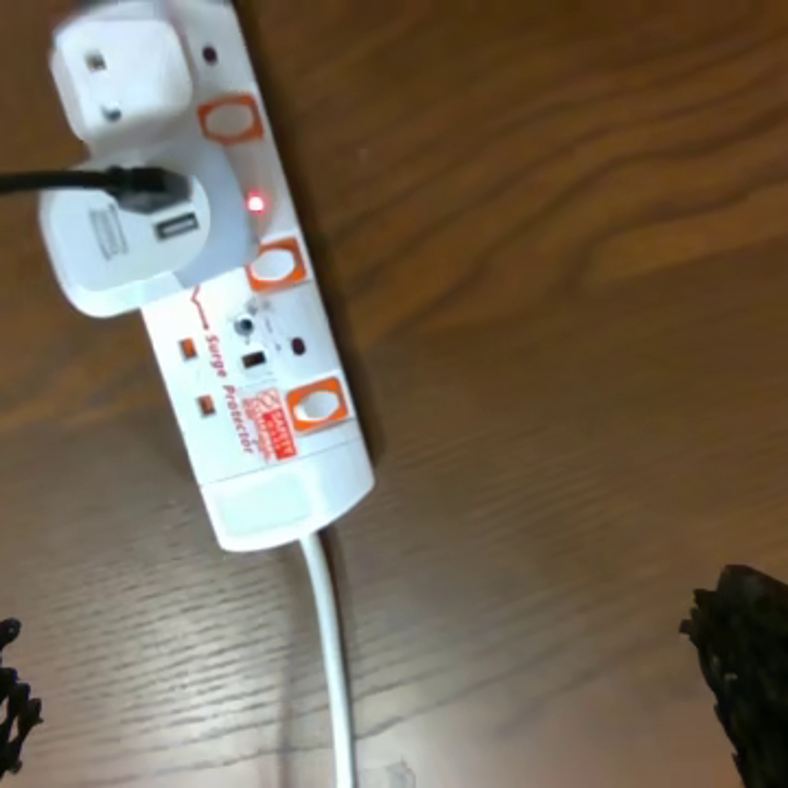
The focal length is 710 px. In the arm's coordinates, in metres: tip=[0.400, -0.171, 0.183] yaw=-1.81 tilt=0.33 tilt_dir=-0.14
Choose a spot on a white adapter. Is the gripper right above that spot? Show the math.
White adapter: pixel (121, 241)
Going straight down, the gripper lands at: (339, 437)
Gap right in the picture ~ -0.069 m
Gap up in the picture ~ 0.069 m
Picture right, in the arm's axes = (cos(yaw), sin(yaw)) = (cos(-1.81), sin(-1.81)) = (-0.237, -0.972)
Picture up, in the arm's axes = (-sin(yaw), cos(yaw)) = (0.972, -0.237)
Move = gap right * picture right + gap up * picture up = -0.069 * (-0.237, -0.972) + 0.069 * (0.972, -0.237) = (0.083, 0.051) m
Goal = tip + move = (0.400, -0.171) + (0.083, 0.051) = (0.483, -0.120) m
Distance to move = sqrt(0.083**2 + 0.051**2) = 0.097 m
Lined up (within 0.02 m)? 0.097 >= 0.02, so no
